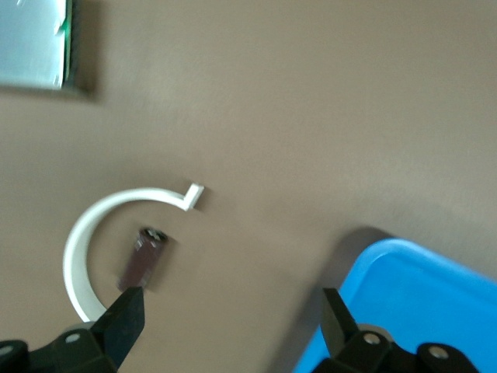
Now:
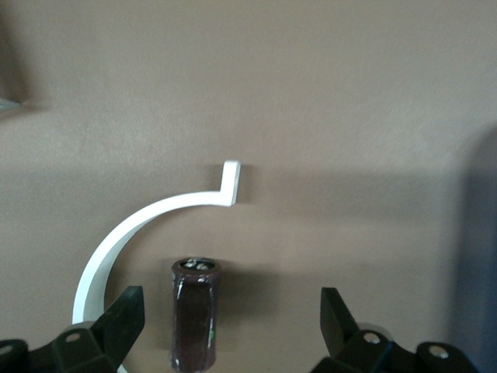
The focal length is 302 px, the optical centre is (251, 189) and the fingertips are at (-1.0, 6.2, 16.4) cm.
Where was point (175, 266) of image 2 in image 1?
[142, 231]
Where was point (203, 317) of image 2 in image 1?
[146, 266]
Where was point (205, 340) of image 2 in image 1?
[143, 278]
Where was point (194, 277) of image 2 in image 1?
[150, 242]
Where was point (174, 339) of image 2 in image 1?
[124, 271]
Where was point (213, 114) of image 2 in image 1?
[199, 150]
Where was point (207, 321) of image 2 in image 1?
[148, 269]
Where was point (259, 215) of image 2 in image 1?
[204, 221]
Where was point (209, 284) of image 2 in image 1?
[156, 249]
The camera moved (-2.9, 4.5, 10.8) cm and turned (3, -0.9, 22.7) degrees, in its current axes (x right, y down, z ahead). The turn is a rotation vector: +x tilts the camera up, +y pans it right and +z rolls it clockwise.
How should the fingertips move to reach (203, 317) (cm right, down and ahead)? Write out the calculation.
In image 1: (146, 266)
Lens distortion: small, but the shift is too small to rely on once the turn is undone
Estimated depth: about 17.5 cm
Right of the camera = (x - centre x) * depth / focal length = (203 - 251) * 17.5 / 302 = -2.8 cm
Down from the camera = (y - centre y) * depth / focal length = (317 - 189) * 17.5 / 302 = 7.4 cm
Offset = (right, down, depth) - fingertips = (-2.8, 7.4, 17.5) - (-1.0, 6.2, 16.4) = (-1.8, 1.2, 1.1) cm
Would closing now pinch that exact spot? maybe
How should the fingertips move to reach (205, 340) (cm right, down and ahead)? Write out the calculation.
In image 1: (143, 278)
Lens distortion: small
Without the rotation = (143, 278) rotated by (-3, 0.9, -22.7) degrees = (192, 329)
Parallax in x = 192 - 205 = -13 px
Pixels from centre = 192 - 251 = -59 px
Depth = (focal length * move right - pixels from centre * move ahead) / parallax = (302 * (-2.9) - (-59) * 10.8) / (-13) = (-875.8 - (-637.2)) / (-13) = -238.6 / (-13) = 18.4 cm
Right of the camera = (x - centre x) * depth / focal length = (205 - 251) * 18.4 / 302 = -2.8 cm
Down from the camera = (y - centre y) * depth / focal length = (340 - 189) * 18.4 / 302 = 9.2 cm
Offset = (right, down, depth) - fingertips = (-2.8, 9.2, 18.4) - (-1.0, 6.2, 16.4) = (-1.8, 3.0, 2.0) cm
Would closing now pinch that exact spot? no
